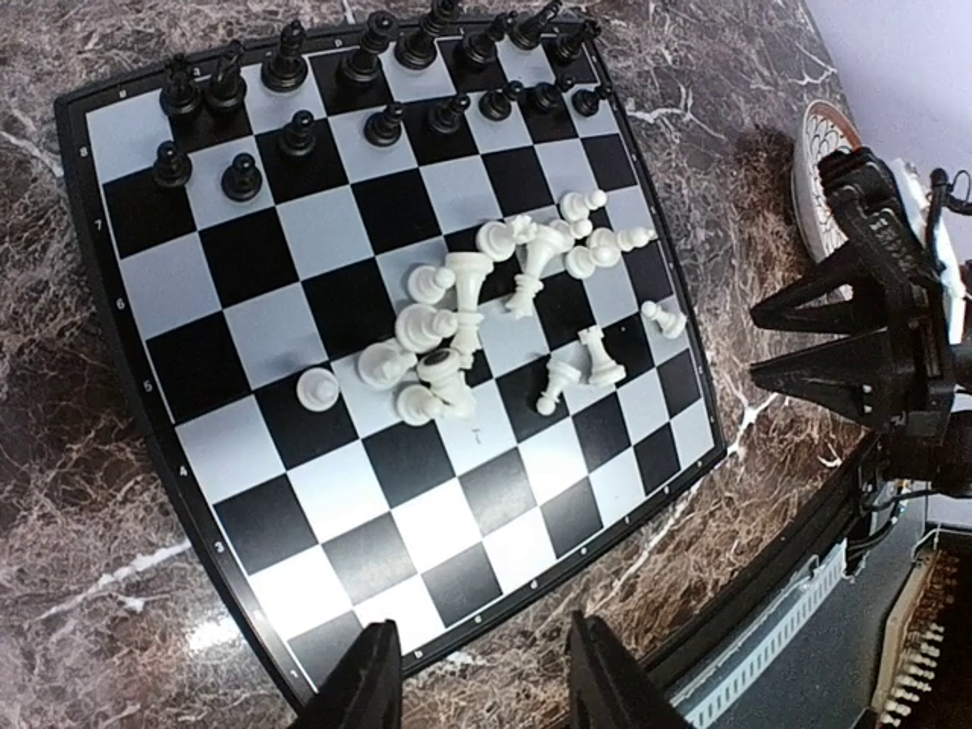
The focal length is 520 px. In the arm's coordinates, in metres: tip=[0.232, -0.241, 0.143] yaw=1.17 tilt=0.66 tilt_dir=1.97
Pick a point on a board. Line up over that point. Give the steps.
Board: at (339, 520)
Going straight down, the gripper lands at: (343, 517)
Error right in the picture ≈ -0.002 m
Error up in the picture ≈ -0.001 m
Picture right, in the arm's axes = (cos(yaw), sin(yaw)) = (cos(1.17), sin(1.17)) = (0.390, 0.921)
Picture up, in the arm's axes = (-sin(yaw), cos(yaw)) = (-0.921, 0.390)
Move = error right · picture right + error up · picture up = -0.002 · (0.390, 0.921) + (-0.001) · (-0.921, 0.390) = (0.000, -0.002) m
New position = tip + move = (0.232, -0.241) + (0.000, -0.002) = (0.232, -0.243) m
Length of the move = √(0.000² + (-0.002)²) = 0.002 m
Already lined up (within 0.02 m)? 0.002 < 0.02, so yes
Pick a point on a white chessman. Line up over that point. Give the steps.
White chessman: at (430, 281)
Going straight down, the gripper lands at: (343, 517)
Error right in the picture ≈ 0.032 m
Error up in the picture ≈ 0.091 m
Picture right, in the arm's axes = (cos(yaw), sin(yaw)) = (cos(1.17), sin(1.17)) = (0.390, 0.921)
Picture up, in the arm's axes = (-sin(yaw), cos(yaw)) = (-0.921, 0.390)
Move = error right · picture right + error up · picture up = 0.032 · (0.390, 0.921) + 0.091 · (-0.921, 0.390) = (-0.071, 0.065) m
New position = tip + move = (0.232, -0.241) + (-0.071, 0.065) = (0.161, -0.176) m
Length of the move = √((-0.071)² + 0.065²) = 0.096 m
Already lined up (within 0.02 m)? 0.096 ≥ 0.02, so no
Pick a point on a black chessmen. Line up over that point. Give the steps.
Black chessmen: at (284, 69)
Going straight down, the gripper lands at: (343, 517)
Error right in the picture ≈ -0.030 m
Error up in the picture ≈ 0.176 m
Picture right, in the arm's axes = (cos(yaw), sin(yaw)) = (cos(1.17), sin(1.17)) = (0.390, 0.921)
Picture up, in the arm's axes = (-sin(yaw), cos(yaw)) = (-0.921, 0.390)
Move = error right · picture right + error up · picture up = -0.030 · (0.390, 0.921) + 0.176 · (-0.921, 0.390) = (-0.174, 0.041) m
New position = tip + move = (0.232, -0.241) + (-0.174, 0.041) = (0.058, -0.200) m
Length of the move = √((-0.174)² + 0.041²) = 0.179 m
Already lined up (within 0.02 m)? 0.179 ≥ 0.02, so no
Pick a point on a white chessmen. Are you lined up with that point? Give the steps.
White chessmen: at (565, 375)
Going straight down, the gripper lands at: (343, 517)
Error right in the picture ≈ 0.104 m
Error up in the picture ≈ 0.054 m
Picture right, in the arm's axes = (cos(yaw), sin(yaw)) = (cos(1.17), sin(1.17)) = (0.390, 0.921)
Picture up, in the arm's axes = (-sin(yaw), cos(yaw)) = (-0.921, 0.390)
Move = error right · picture right + error up · picture up = 0.104 · (0.390, 0.921) + 0.054 · (-0.921, 0.390) = (-0.009, 0.117) m
New position = tip + move = (0.232, -0.241) + (-0.009, 0.117) = (0.223, -0.124) m
Length of the move = √((-0.009)² + 0.117²) = 0.117 m
Lined up (within 0.02 m)? 0.117 ≥ 0.02, so no
